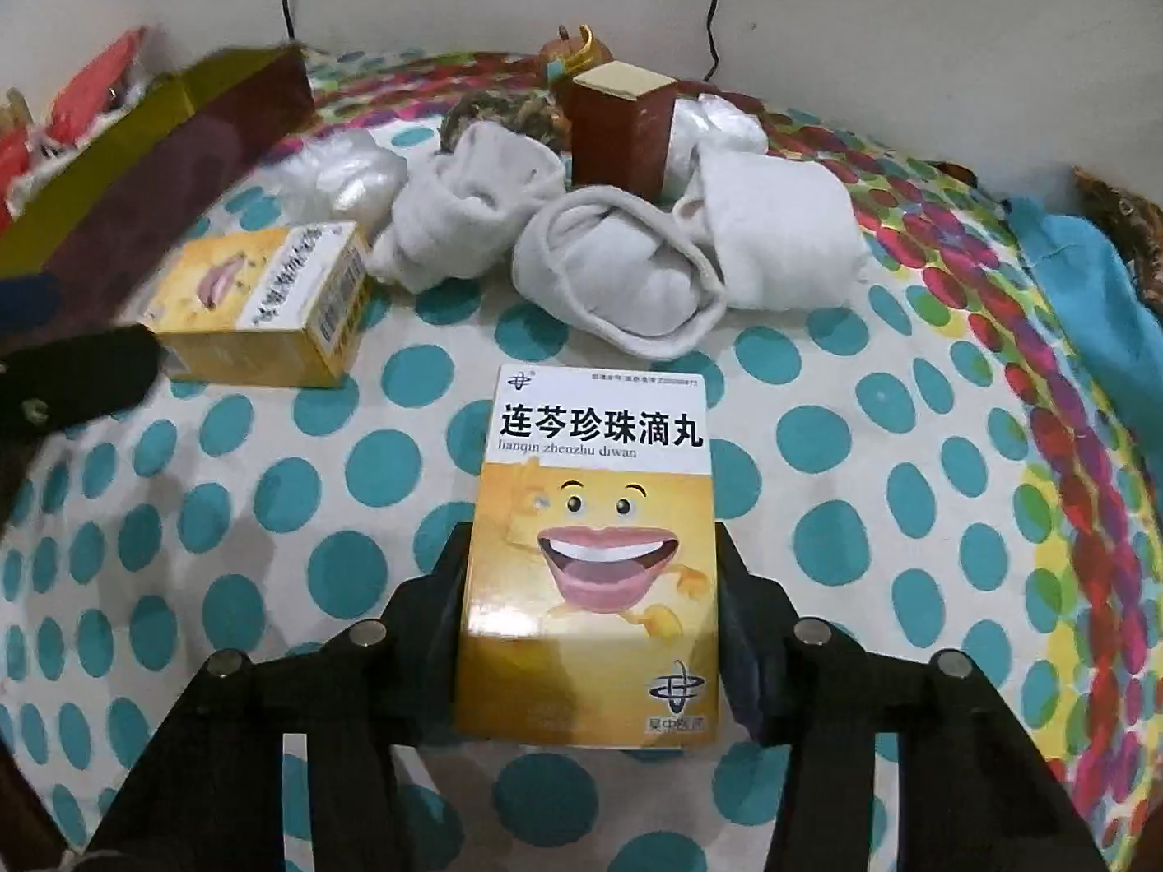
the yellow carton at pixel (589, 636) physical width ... 50 mm
